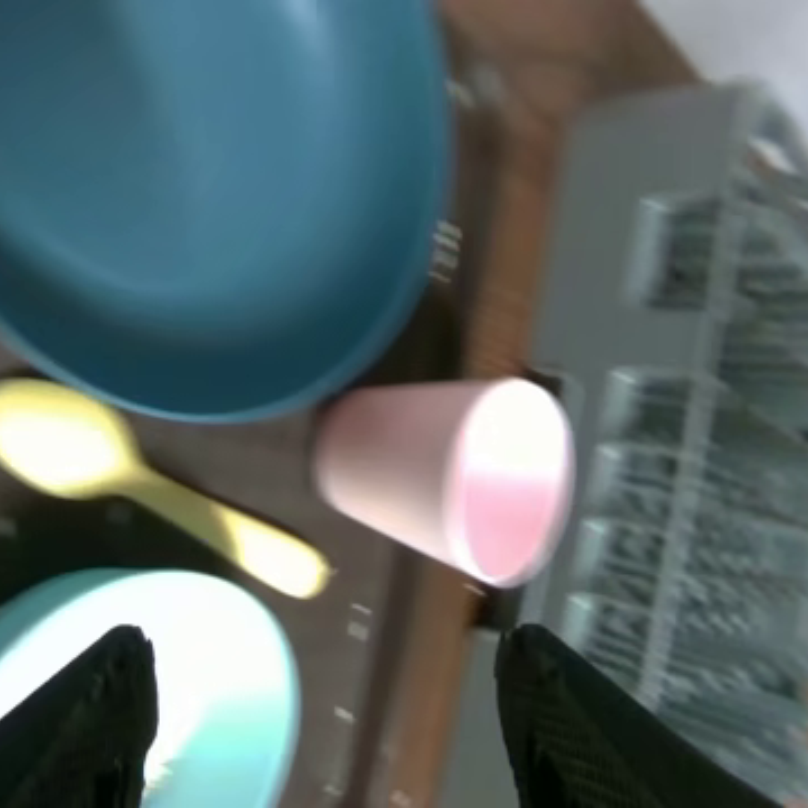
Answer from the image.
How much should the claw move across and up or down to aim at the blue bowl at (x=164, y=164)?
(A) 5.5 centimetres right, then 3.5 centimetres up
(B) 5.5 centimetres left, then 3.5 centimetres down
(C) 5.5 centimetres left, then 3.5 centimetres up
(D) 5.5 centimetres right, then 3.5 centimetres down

C

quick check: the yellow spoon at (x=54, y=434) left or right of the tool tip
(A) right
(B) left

B

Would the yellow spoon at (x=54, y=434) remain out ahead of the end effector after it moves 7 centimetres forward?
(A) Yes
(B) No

A

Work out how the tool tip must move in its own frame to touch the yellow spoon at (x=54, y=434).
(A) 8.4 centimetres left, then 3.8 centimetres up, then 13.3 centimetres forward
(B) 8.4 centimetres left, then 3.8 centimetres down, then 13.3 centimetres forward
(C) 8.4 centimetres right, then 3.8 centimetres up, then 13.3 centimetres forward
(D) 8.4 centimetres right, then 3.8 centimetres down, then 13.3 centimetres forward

B

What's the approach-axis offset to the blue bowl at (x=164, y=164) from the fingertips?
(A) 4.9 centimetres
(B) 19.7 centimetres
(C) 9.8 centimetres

B

